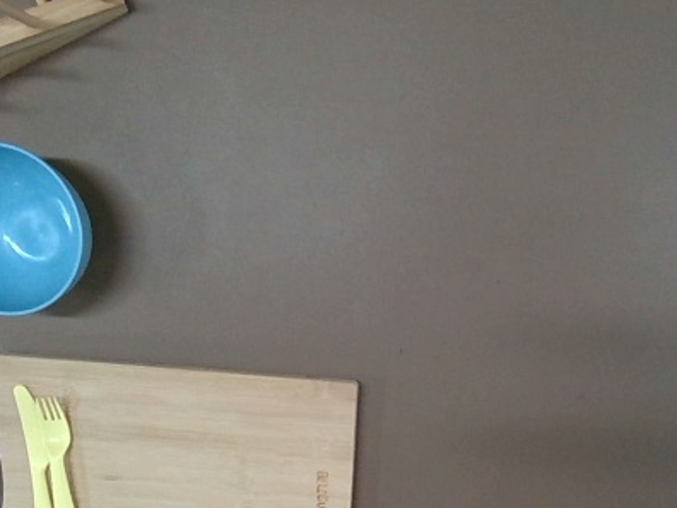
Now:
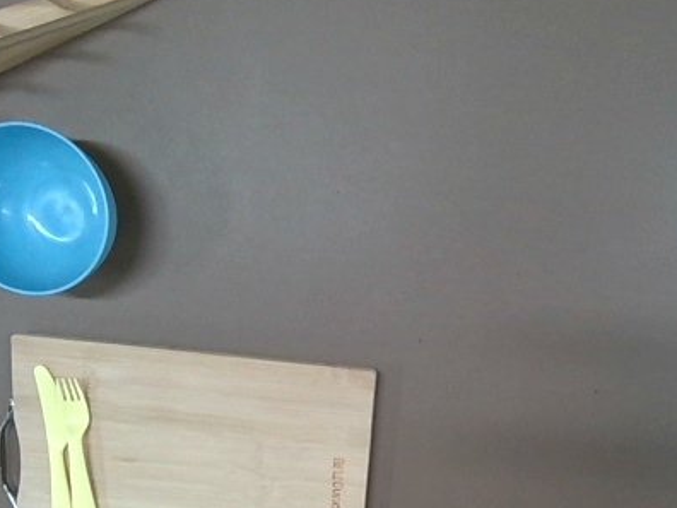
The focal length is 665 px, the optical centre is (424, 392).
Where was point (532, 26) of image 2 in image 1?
[505, 32]
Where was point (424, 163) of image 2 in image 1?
[400, 172]
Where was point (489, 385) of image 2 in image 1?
[472, 394]
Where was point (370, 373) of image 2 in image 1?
[351, 385]
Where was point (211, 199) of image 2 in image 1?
[186, 214]
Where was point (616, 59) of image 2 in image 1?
[590, 62]
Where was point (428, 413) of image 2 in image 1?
[411, 423]
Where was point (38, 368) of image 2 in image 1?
[17, 388]
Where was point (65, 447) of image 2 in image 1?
[47, 466]
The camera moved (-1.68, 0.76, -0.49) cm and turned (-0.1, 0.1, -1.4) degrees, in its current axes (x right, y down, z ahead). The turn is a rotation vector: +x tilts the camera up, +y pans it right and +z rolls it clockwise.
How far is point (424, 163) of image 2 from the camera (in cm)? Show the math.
Match in image 1: (400, 172)
Lens distortion: small
Without the rotation = (400, 172) rotated by (0.1, -0.1, 1.4) degrees = (404, 170)
Disparity in x = 404 - 424 = -20 px
Pixels from centre = 404 - 424 = -20 px
Depth = (focal length * move right - pixels from centre * move ahead) / disparity = (665 * (-1.68) - (-20) * (-0.49)) / (-20) = (-1117.2 - 9.8) / (-20) = -1127 / (-20) = 56.4 cm
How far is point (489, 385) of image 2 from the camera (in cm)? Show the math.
Match in image 1: (472, 394)
Lens distortion: small
Without the rotation = (472, 394) rotated by (0.1, -0.1, 1.4) degrees = (471, 394)
Disparity in x = 471 - 489 = -18 px
Pixels from centre = 471 - 424 = 47 px
Depth = (focal length * move right - pixels from centre * move ahead) / disparity = (665 * (-1.68) - 47 * (-0.49)) / (-18) = (-1117.2 - (-23.03)) / (-18) = -1094.17 / (-18) = 60.8 cm
